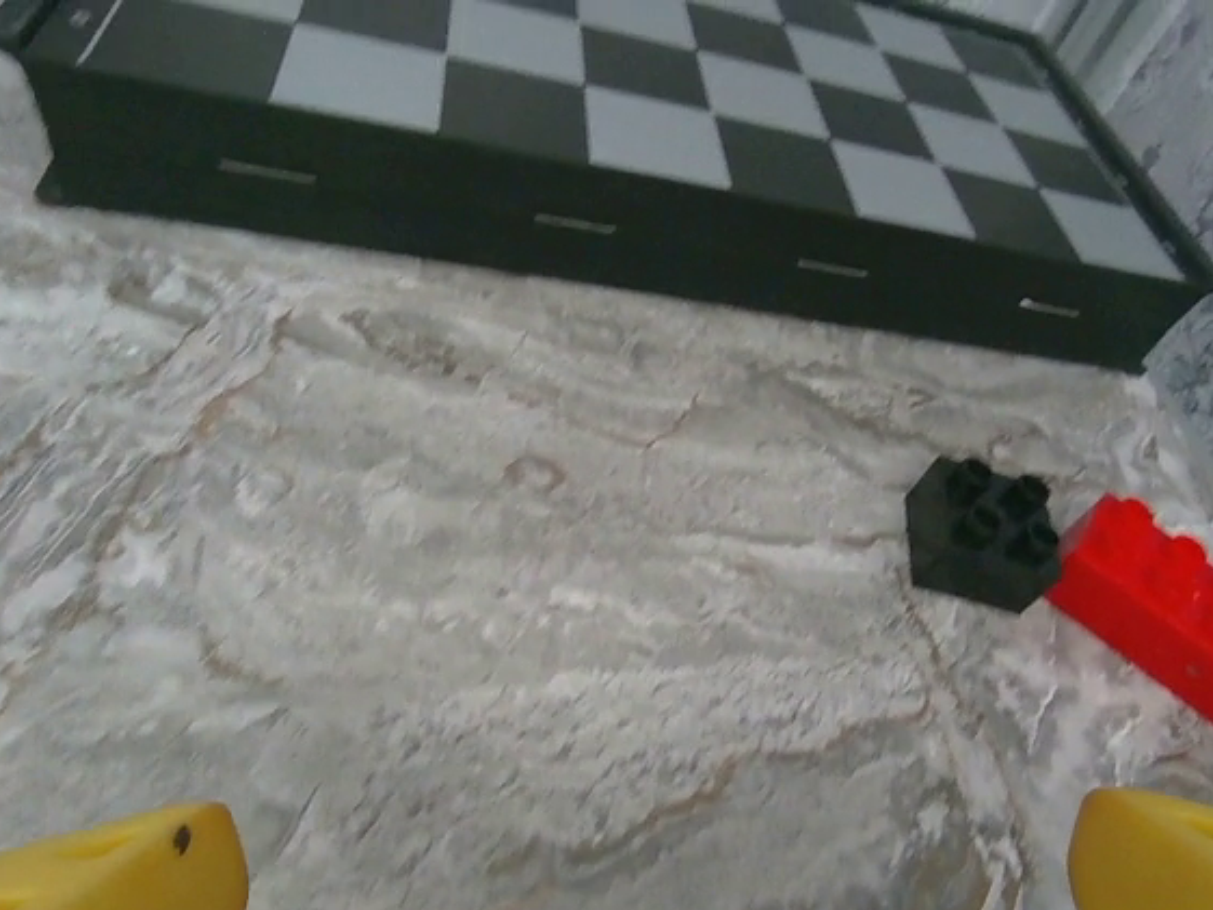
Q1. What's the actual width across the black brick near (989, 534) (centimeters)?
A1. Approx. 3.9 cm.

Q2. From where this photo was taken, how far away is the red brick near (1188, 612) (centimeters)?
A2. Approx. 21.4 cm.

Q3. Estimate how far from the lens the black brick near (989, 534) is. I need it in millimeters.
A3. Approx. 208 mm.

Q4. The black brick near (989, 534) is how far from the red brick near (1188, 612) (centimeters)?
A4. Approx. 5.8 cm.

